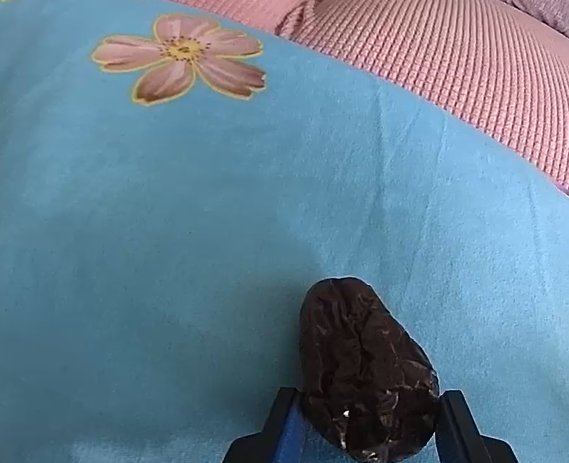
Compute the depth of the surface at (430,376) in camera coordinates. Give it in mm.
~106 millimetres
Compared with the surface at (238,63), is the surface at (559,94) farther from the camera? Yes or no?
yes
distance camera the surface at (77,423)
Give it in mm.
~100 millimetres
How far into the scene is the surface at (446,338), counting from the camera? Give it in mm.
~144 millimetres
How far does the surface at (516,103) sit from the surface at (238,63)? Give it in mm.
~217 millimetres
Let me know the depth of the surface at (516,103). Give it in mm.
~293 millimetres
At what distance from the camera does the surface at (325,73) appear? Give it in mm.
~220 millimetres
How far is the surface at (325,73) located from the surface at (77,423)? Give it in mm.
~194 millimetres
